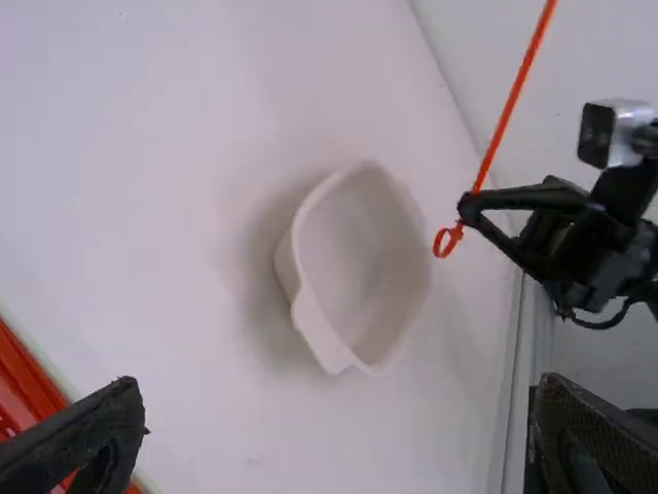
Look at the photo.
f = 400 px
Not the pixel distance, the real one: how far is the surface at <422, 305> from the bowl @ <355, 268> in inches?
2.8
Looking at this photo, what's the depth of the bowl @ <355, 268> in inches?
14.7
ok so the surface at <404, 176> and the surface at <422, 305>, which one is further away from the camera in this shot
surface at <404, 176>
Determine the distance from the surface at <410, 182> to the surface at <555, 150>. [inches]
19.2
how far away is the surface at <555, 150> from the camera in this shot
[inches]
33.2
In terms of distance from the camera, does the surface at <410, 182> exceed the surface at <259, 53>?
Yes
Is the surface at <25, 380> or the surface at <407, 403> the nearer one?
surface at <25, 380>
